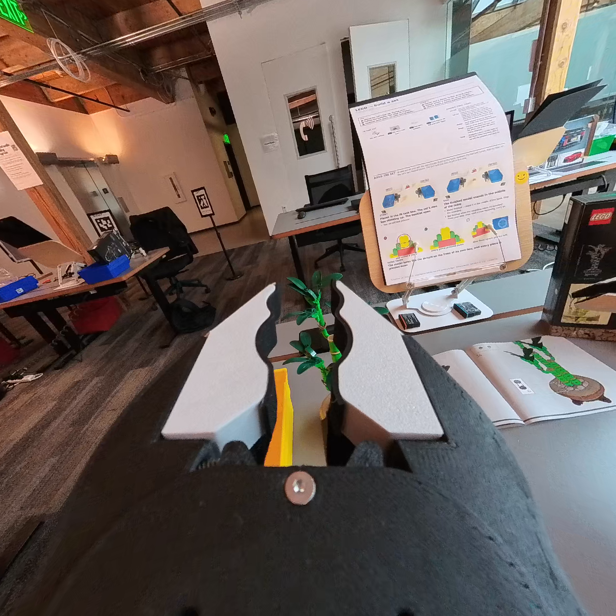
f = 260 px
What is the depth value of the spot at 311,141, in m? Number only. 4.04
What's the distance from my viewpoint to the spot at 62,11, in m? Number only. 3.14
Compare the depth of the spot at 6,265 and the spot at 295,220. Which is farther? spot at 6,265
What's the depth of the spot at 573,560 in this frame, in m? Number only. 0.27
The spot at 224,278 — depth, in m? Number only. 3.50
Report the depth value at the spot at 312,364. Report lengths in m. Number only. 0.34
